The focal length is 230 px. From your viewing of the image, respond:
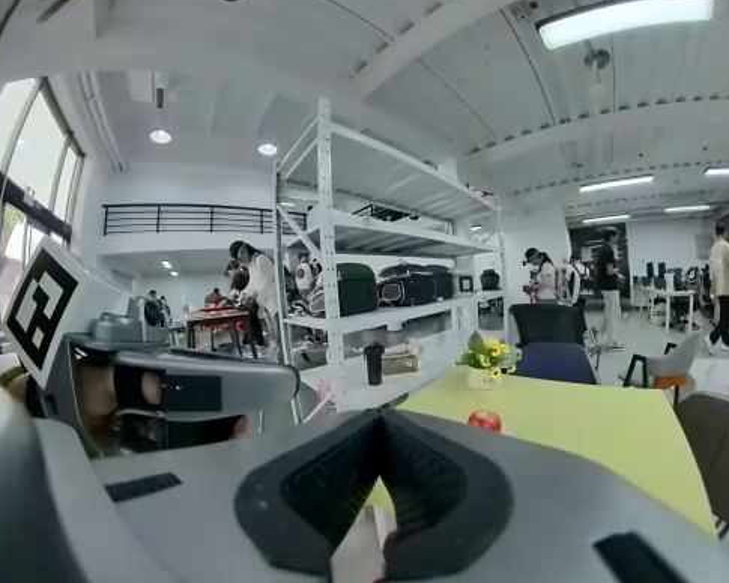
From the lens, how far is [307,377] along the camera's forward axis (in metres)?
1.232

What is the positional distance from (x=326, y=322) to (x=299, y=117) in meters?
4.528

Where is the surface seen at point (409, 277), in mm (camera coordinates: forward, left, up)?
(1225, -246, 79)

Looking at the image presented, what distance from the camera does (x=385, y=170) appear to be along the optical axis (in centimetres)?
126.4

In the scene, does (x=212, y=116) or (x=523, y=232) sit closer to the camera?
(x=212, y=116)

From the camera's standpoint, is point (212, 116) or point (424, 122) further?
point (212, 116)

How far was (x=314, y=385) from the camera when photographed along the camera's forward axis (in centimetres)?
111.9

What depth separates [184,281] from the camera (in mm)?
5811

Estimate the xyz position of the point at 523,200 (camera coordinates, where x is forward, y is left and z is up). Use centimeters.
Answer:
(422.5, -351.4, 207.4)

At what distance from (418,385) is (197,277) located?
7.325 metres

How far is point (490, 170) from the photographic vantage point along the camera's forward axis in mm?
3179

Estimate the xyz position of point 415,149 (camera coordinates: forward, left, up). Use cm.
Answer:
(228.4, -55.1, 159.6)

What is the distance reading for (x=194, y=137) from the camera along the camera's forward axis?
367.3 cm

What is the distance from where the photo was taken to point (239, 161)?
4.994 m

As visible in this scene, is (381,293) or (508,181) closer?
(381,293)

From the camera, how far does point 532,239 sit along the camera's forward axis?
185.01 inches

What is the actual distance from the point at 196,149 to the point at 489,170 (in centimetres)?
603.6

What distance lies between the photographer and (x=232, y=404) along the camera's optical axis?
0.098m

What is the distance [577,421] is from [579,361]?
0.536 metres

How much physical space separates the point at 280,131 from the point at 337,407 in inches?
202.23

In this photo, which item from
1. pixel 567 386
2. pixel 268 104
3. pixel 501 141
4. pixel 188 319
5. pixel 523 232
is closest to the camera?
pixel 567 386

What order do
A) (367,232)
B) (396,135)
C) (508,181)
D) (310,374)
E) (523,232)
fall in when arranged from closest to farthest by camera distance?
(367,232), (310,374), (396,135), (508,181), (523,232)

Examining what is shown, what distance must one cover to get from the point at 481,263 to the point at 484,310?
50.08 inches
